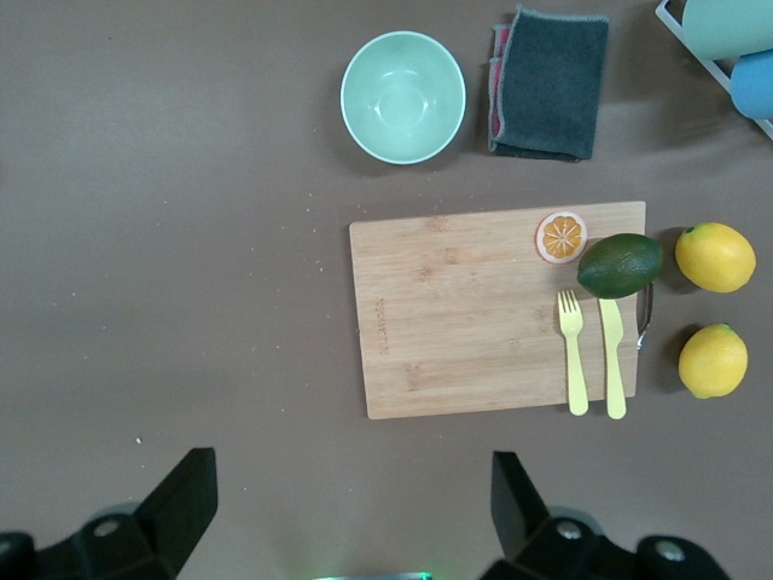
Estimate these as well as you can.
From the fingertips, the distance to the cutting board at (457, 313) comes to 390 mm.
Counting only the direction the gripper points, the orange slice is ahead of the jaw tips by 364 mm.
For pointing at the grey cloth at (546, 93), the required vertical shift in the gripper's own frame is up.
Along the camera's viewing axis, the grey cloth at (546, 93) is 479 mm out.
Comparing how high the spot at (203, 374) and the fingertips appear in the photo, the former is higher.
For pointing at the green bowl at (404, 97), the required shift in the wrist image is up.
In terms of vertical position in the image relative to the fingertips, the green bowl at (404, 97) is further up.
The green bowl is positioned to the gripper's right.
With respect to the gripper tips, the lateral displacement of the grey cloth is 176 mm to the right.
